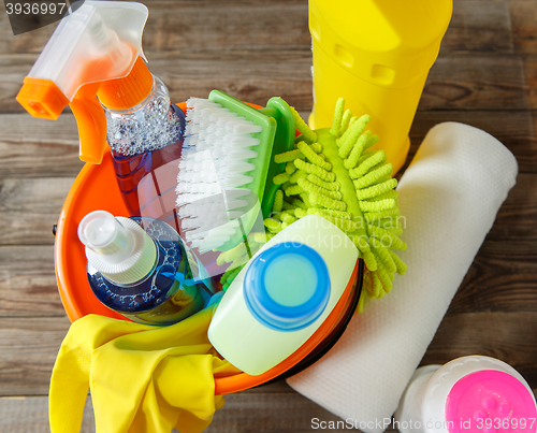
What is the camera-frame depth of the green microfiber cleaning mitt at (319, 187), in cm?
36.1
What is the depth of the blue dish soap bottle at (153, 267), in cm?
32.7
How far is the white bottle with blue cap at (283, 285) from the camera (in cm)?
29.0
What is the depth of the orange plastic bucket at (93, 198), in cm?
39.8
